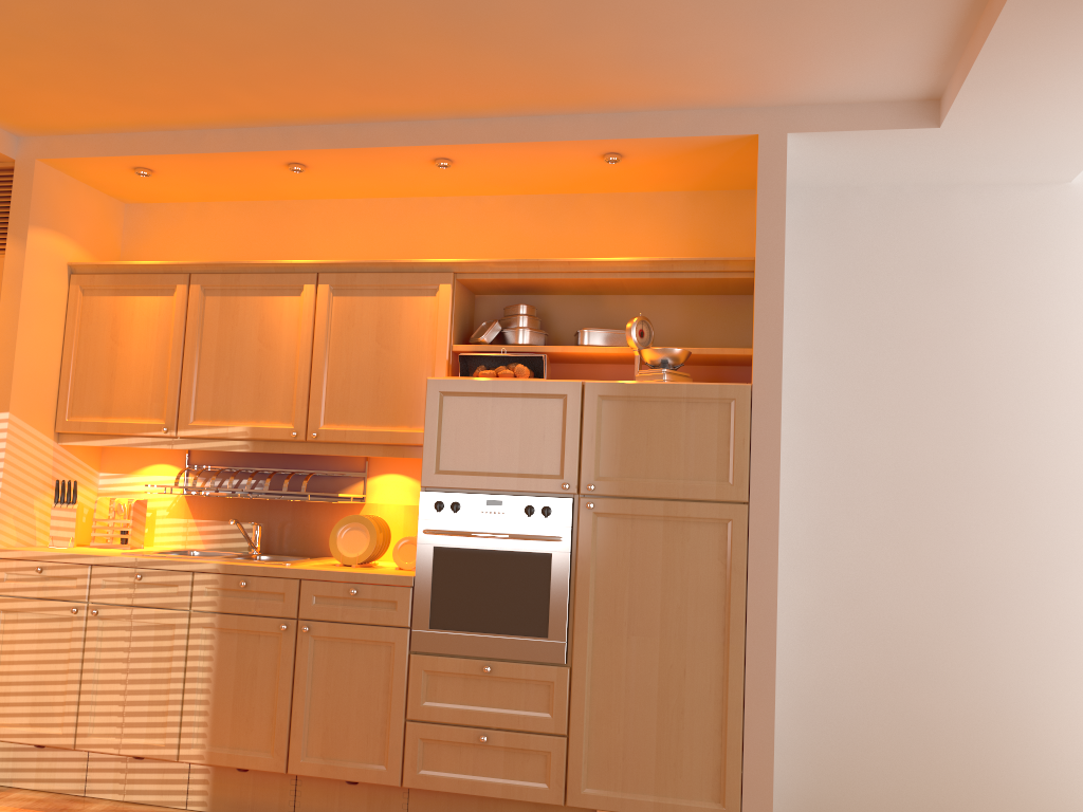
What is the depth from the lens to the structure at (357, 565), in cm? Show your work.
Edge pixels: (334, 565), (377, 565)
True size parallel to the image plane ≈ 17.8 cm
Apparent size = 377 - 334 = 43 px
Focal length ≈ 940 px
Distance = focal length · true size / apparent size = 940 · 17.8 / 43 = 389.1 cm
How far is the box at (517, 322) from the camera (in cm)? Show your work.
Edge pixels: (498, 321), (540, 322)
True size parallel to the image plane ≈ 17.7 cm
Apparent size = √((540 - 498)² + (322 - 321)²) = 42 px
Distance = focal length · true size / apparent size = 940 · 17.7 / 42 = 396.1 cm
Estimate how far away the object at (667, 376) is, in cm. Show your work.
Edge pixels: (635, 375), (690, 375)
True size parallel to the image plane ≈ 20.3 cm
Apparent size = 690 - 635 = 55 px
Distance = focal length · true size / apparent size = 940 · 20.3 / 55 = 346.9 cm
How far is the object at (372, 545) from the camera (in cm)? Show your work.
Edge pixels: (371, 514), (370, 563)
True size parallel to the image plane ≈ 19.5 cm
Apparent size = √((371 - 370)² + (563 - 514)²) = 49 px
Distance = focal length · true size / apparent size = 940 · 19.5 / 49 = 374.1 cm
